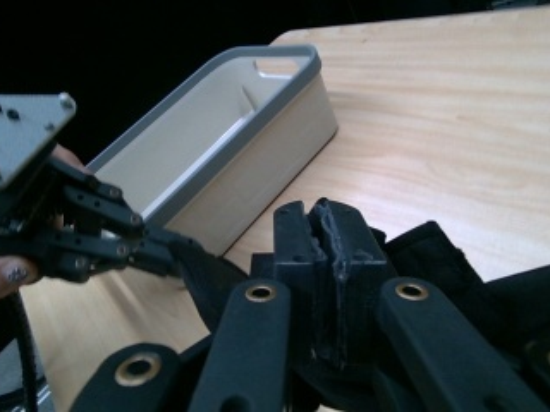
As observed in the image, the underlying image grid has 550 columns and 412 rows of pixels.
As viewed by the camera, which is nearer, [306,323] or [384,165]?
[306,323]

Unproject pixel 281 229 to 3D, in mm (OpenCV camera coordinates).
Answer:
(2, 6, 92)

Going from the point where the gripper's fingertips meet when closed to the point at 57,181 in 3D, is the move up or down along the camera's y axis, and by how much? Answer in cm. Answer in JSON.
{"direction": "up", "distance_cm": 2.1}

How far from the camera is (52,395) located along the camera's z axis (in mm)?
339

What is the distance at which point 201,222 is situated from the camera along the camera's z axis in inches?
12.71

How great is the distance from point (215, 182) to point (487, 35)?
1.111ft

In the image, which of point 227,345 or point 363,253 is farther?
point 363,253

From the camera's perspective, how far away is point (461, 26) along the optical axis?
0.436 m

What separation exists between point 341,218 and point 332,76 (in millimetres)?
442

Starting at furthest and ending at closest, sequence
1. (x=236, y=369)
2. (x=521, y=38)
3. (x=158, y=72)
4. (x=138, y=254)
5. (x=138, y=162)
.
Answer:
(x=158, y=72) → (x=138, y=162) → (x=521, y=38) → (x=138, y=254) → (x=236, y=369)

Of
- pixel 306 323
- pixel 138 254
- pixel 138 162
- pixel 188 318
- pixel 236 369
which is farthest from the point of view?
pixel 138 162

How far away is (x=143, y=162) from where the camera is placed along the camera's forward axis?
0.458m

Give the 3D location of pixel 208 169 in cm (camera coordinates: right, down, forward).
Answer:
(-5.4, -3.0, 30.6)

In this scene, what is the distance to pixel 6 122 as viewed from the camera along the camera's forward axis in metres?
0.174

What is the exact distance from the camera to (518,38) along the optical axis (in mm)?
374

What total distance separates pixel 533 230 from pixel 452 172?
7.9cm

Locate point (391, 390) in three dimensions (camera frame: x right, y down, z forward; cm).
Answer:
(2.1, 3.3, 6.7)

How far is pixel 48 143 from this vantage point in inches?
7.76

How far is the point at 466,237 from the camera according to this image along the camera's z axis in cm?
25.5

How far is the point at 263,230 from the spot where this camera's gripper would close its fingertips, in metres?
0.242

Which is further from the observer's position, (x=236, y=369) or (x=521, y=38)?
(x=521, y=38)

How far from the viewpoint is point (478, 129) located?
31.6cm

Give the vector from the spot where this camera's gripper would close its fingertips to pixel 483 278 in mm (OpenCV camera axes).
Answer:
(120, 40, 119)

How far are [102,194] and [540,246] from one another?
27.3 centimetres

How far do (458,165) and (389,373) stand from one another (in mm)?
271

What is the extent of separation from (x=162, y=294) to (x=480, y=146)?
12.26 inches

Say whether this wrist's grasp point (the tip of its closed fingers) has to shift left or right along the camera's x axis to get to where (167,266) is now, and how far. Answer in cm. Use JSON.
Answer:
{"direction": "left", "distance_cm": 7.7}
